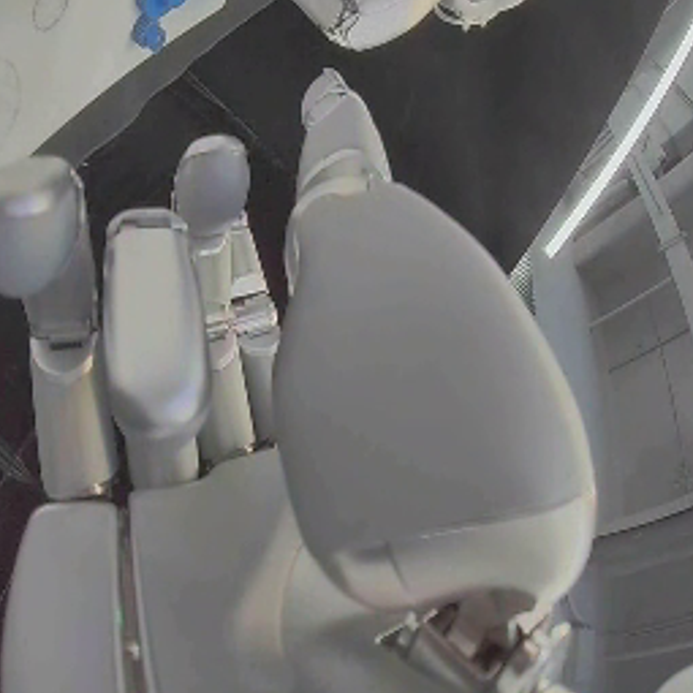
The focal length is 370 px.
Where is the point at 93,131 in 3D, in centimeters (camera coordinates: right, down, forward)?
(-20.9, -13.1, 23.3)

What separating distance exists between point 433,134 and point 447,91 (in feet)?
0.373

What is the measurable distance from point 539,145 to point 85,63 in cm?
112.5

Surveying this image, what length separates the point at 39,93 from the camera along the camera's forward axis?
5.62 inches

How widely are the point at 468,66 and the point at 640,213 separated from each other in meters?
2.398

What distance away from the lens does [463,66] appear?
0.801 metres

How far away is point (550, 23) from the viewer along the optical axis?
0.687 metres

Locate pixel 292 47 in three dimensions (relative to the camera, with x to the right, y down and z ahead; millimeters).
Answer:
(-127, -564, 740)

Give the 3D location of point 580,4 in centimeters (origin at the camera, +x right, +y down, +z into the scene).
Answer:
(61.0, -63.0, 63.5)

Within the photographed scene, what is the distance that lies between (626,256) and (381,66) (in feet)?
8.530

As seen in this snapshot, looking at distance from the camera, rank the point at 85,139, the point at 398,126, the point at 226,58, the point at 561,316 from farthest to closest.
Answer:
the point at 561,316 > the point at 398,126 > the point at 226,58 > the point at 85,139

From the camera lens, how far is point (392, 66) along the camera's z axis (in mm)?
815

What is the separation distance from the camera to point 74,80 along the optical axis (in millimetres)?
167

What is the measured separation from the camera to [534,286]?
2.042 m

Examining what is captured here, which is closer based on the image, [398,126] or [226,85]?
[226,85]

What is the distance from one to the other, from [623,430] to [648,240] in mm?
1110

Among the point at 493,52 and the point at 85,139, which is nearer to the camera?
the point at 85,139

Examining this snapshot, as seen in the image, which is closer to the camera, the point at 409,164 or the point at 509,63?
the point at 509,63

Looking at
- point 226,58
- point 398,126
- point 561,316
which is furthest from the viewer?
point 561,316

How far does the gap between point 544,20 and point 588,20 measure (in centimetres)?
12.5

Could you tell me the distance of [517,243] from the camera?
1.211m

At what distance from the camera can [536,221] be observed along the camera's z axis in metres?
1.139

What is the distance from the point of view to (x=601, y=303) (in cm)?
254.8
